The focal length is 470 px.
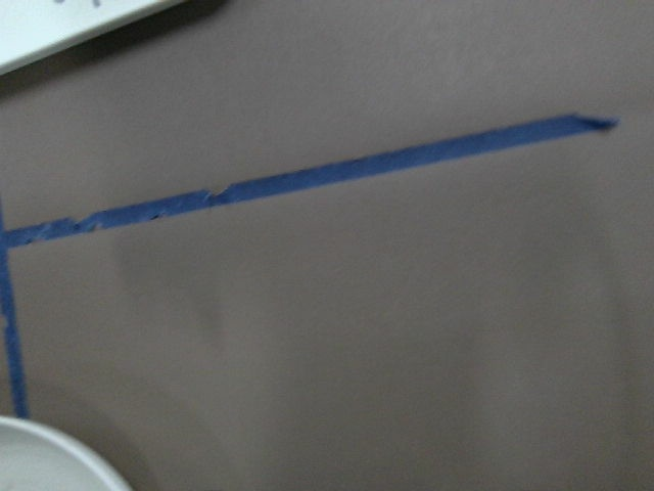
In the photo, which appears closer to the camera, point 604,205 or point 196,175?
point 604,205

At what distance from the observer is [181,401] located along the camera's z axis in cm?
24.6

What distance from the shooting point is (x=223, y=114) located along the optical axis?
239mm

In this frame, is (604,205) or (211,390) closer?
(604,205)

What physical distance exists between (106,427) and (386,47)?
0.243 metres

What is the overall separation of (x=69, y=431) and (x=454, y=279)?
0.220 m

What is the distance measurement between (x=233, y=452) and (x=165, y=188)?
5.52 inches

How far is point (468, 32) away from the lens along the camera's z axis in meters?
0.219

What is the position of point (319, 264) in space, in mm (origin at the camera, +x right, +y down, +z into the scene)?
(-4, 10, 233)

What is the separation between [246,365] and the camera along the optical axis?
0.240 m

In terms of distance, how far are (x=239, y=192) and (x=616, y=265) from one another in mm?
179

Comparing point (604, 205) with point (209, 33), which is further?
point (209, 33)

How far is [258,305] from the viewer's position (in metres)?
0.238

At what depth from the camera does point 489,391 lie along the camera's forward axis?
0.725 feet

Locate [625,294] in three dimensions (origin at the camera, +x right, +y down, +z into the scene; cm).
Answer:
(13.3, 2.2, 21.1)

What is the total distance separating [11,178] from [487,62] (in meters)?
0.256

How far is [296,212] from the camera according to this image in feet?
0.768

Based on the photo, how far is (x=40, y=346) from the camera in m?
0.259

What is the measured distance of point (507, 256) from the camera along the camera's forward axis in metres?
0.218

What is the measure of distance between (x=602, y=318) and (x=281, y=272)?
0.150 m

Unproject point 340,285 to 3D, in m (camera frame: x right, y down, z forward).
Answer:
(0.006, 0.021, 0.231)
